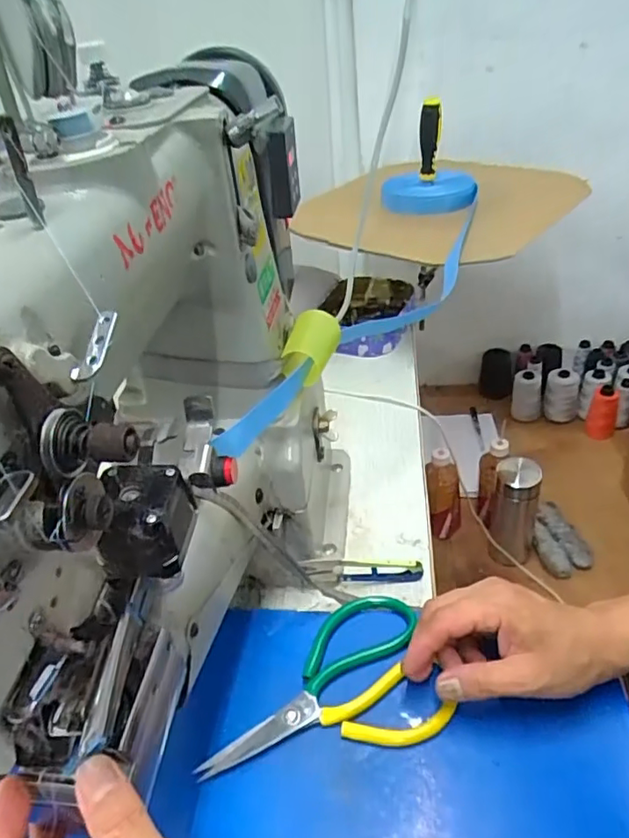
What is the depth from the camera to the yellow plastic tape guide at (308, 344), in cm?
46.0
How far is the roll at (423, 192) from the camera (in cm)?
82.1
